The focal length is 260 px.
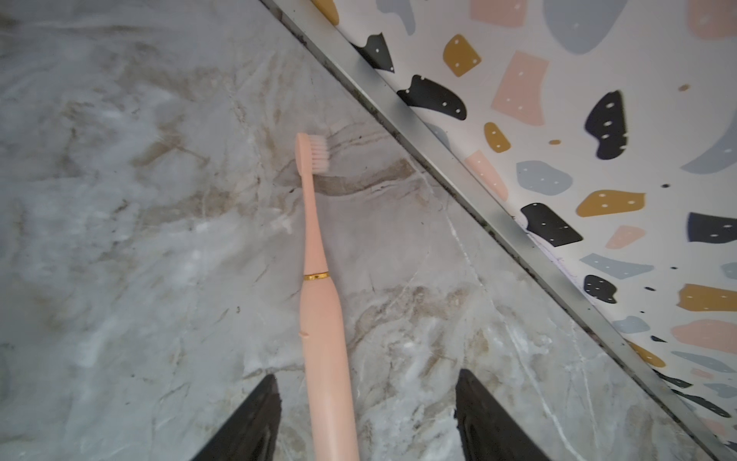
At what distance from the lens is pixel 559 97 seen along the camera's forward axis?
0.148 m

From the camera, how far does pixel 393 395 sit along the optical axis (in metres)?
0.169

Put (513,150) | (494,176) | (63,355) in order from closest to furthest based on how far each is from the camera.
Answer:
(63,355)
(513,150)
(494,176)

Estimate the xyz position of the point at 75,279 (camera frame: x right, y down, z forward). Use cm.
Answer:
(-13.1, 1.6, 11.7)

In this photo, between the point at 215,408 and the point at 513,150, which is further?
the point at 513,150

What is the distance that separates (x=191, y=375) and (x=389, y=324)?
4.40 inches

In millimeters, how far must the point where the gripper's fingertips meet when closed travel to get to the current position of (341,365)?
49

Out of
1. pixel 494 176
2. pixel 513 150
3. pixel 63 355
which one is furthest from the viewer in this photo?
pixel 494 176

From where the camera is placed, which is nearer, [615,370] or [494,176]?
[494,176]

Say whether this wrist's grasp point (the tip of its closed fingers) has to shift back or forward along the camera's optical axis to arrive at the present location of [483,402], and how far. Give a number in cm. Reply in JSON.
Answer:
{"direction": "back", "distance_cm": 1.9}

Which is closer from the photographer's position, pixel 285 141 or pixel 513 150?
pixel 285 141

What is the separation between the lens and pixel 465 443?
8.5cm

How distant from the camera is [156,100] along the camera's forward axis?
0.132 metres

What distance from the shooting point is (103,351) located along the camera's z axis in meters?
0.119

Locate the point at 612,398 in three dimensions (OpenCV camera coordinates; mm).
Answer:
(242, 145, 251)

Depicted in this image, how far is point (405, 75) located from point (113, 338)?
8.89 inches

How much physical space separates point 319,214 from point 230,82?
84mm

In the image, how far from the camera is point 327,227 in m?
0.160

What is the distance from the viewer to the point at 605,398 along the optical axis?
248 millimetres

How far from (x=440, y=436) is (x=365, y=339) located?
88mm

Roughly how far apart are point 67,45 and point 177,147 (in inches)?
2.34

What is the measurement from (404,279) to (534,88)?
133 mm

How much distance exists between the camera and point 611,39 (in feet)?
0.386

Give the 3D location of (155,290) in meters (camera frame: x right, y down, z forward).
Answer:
(-0.103, 0.023, 0.127)

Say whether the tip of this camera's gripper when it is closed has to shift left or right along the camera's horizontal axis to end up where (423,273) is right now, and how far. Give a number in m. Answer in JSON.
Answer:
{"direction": "right", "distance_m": 0.042}

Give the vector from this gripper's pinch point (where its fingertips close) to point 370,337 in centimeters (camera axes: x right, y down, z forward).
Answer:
(0.4, 0.8, 7.1)

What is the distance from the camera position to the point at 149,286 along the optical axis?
0.126 meters
